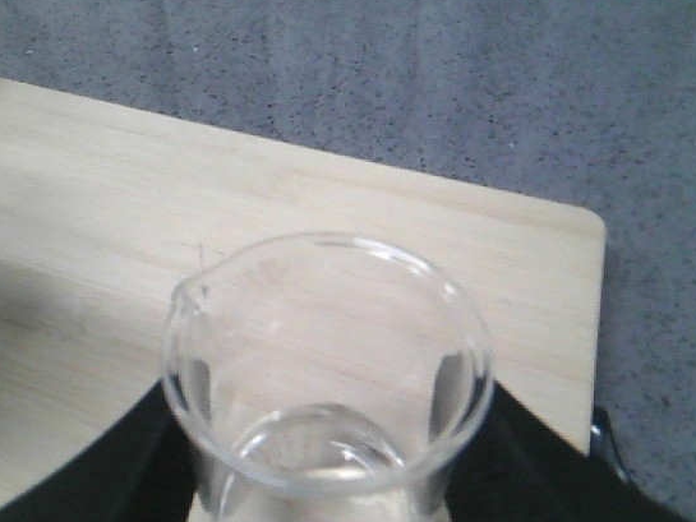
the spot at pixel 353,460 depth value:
14.0 centimeters
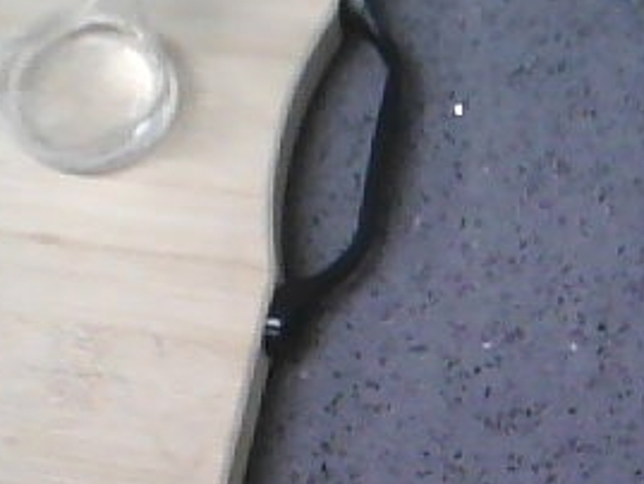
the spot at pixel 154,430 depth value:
27.6 centimeters
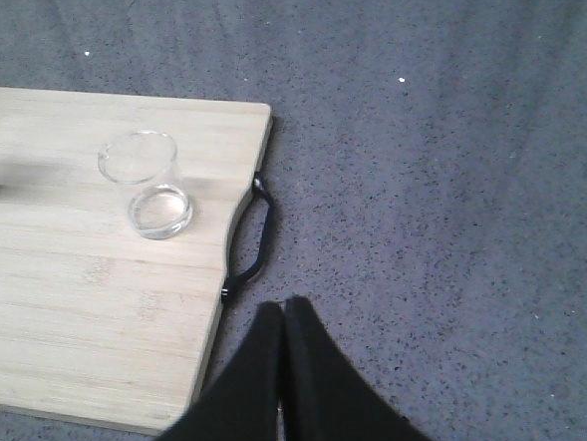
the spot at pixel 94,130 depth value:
41.8 centimeters
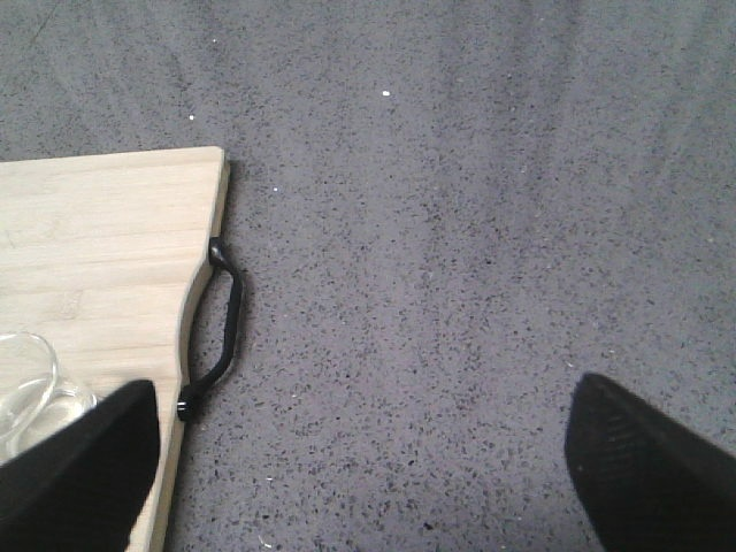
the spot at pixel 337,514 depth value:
25.3 centimeters
